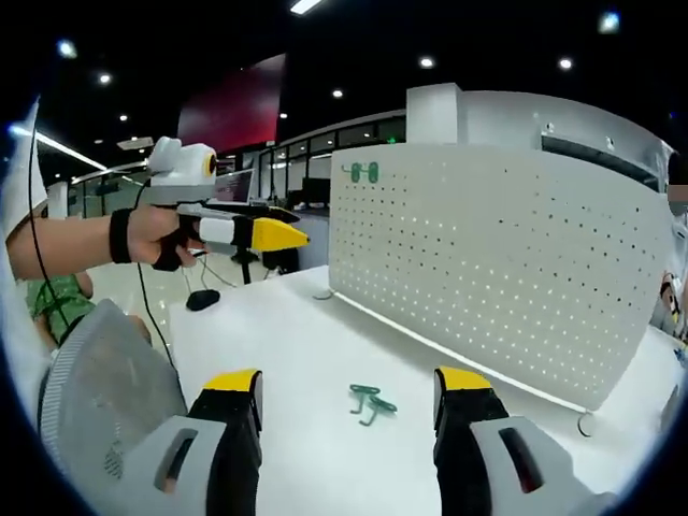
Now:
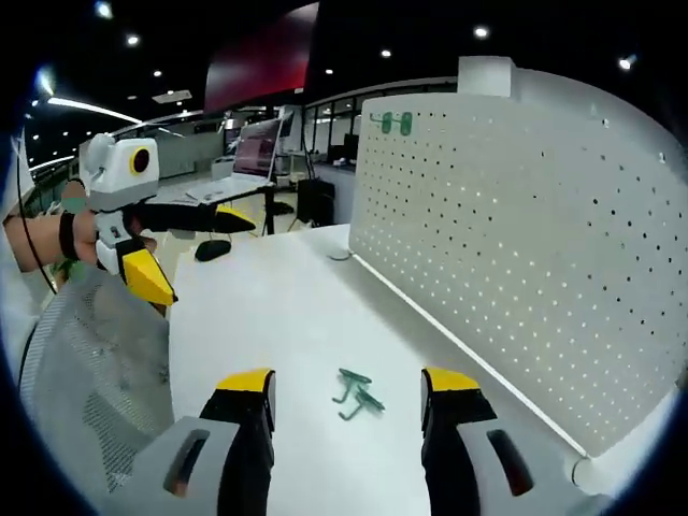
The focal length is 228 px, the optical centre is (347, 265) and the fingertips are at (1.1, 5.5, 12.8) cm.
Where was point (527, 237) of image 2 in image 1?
[491, 253]
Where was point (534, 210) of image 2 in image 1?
[493, 230]
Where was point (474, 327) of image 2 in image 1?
[454, 333]
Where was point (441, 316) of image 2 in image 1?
[423, 331]
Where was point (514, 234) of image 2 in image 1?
[479, 253]
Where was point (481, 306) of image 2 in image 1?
[456, 315]
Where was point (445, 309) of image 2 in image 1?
[426, 324]
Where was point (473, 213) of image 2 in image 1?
[438, 241]
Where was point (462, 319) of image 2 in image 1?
[442, 329]
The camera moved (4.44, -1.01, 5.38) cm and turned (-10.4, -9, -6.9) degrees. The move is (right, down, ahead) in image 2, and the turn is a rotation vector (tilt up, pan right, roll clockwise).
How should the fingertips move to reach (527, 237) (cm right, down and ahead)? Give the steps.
Match in image 1: (491, 253)
Lens distortion: too large to triangulate
Depth ≈ 20.6 cm
Right of the camera ≈ 21.3 cm
Down from the camera ≈ -3.4 cm
From the fingertips = (right, down, depth) − fingertips = (21.3, -3.4, 20.6) − (1.1, 5.5, 12.8) = (20.2, -8.9, 7.8) cm
Would the fingertips close on that exact spot? no
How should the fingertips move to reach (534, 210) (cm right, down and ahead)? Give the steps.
Match in image 1: (493, 230)
Lens distortion: too large to triangulate
Depth ≈ 19.0 cm
Right of the camera ≈ 21.6 cm
Down from the camera ≈ -6.4 cm
From the fingertips = (right, down, depth) − fingertips = (21.6, -6.4, 19.0) − (1.1, 5.5, 12.8) = (20.5, -11.9, 6.2) cm
Would the fingertips close on that exact spot? no
